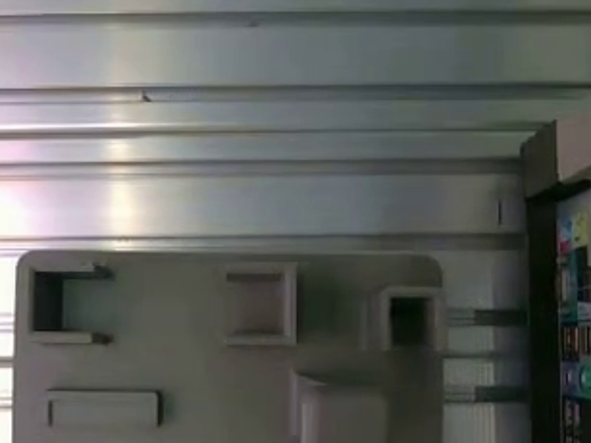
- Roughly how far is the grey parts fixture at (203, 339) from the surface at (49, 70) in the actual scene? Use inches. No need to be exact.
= 6
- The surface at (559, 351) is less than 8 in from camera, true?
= No.
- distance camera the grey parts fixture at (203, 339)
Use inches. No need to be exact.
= 15
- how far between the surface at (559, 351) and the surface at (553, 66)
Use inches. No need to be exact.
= 6
